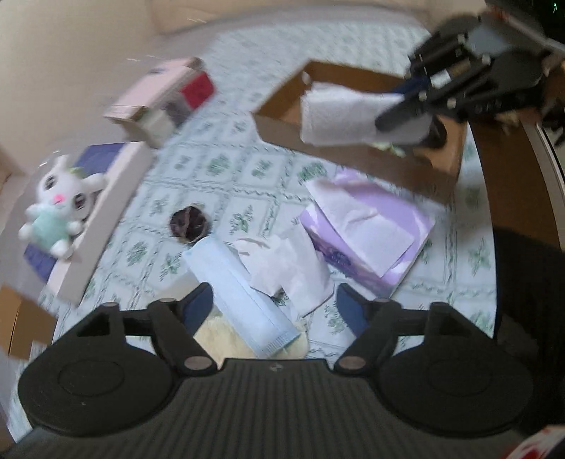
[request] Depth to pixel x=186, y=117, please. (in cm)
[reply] 57.6 cm.
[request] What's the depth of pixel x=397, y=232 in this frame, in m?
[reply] 0.246 m.
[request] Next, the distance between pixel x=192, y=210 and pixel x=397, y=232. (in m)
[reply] 0.286 m.
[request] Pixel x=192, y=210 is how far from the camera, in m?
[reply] 0.385 m.
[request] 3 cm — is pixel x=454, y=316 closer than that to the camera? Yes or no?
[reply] No.
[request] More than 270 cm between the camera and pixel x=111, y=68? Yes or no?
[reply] No.
